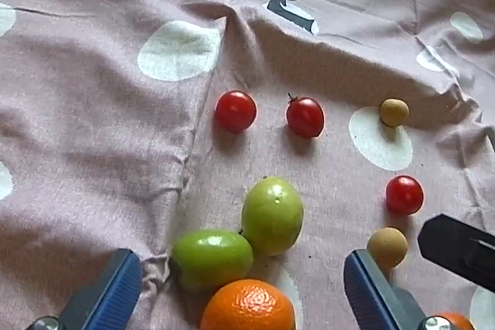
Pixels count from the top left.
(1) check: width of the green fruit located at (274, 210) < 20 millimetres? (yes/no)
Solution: no
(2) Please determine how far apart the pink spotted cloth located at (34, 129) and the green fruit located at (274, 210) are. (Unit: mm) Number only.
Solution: 160
